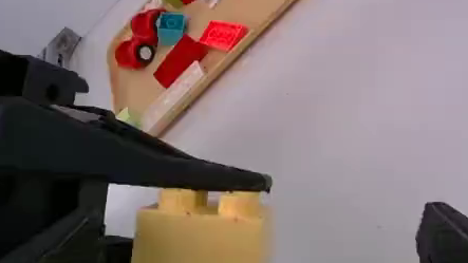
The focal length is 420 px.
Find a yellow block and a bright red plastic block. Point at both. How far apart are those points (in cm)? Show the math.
Yellow block: pixel (197, 247), depth: about 10.4 cm
Bright red plastic block: pixel (222, 36), depth: about 46.4 cm
Gap in the image plane: about 9.1 cm
Depth gap = 46.4 - 10.4 = 36.0 cm
Total distance = sqrt(gap in the image plane^2 + depth gap^2) = sqrt(9.1^2 + 36.0^2) = 37.1 cm
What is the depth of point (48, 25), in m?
0.765
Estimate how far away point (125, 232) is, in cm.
41.9
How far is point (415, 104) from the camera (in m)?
0.293
